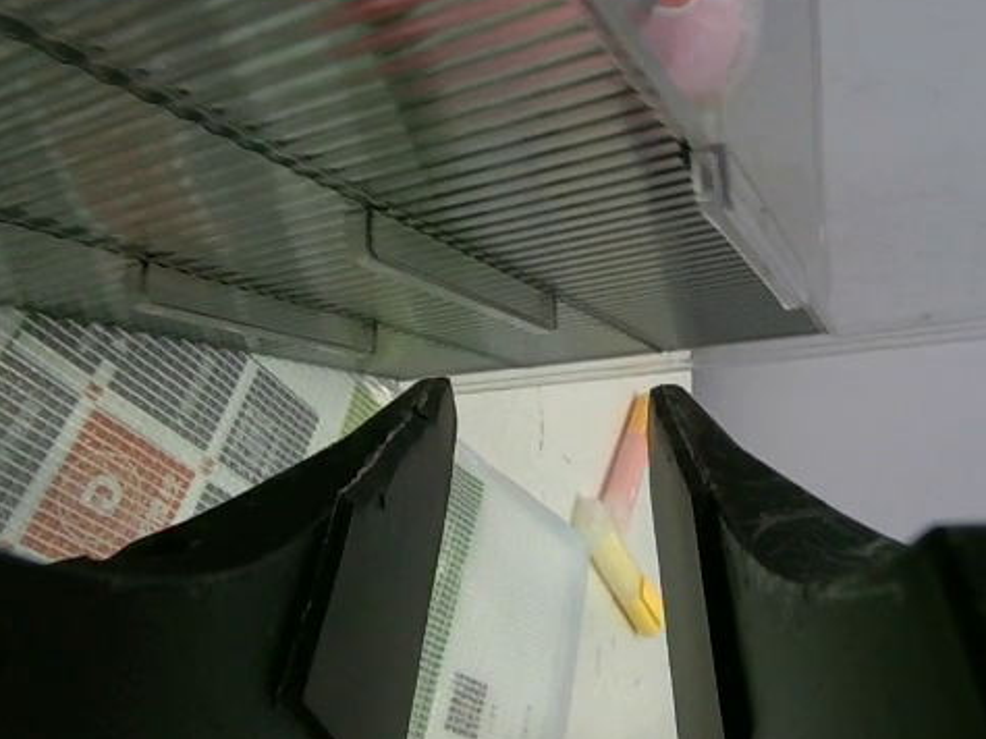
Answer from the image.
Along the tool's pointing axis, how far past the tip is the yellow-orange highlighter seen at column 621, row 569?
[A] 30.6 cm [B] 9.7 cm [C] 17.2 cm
B
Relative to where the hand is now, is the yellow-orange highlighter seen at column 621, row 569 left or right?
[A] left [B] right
B
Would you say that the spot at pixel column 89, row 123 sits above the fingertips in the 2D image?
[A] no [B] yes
B
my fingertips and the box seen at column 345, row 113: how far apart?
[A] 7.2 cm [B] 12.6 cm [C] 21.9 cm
A
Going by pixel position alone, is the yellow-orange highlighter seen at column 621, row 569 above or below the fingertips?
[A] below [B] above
A
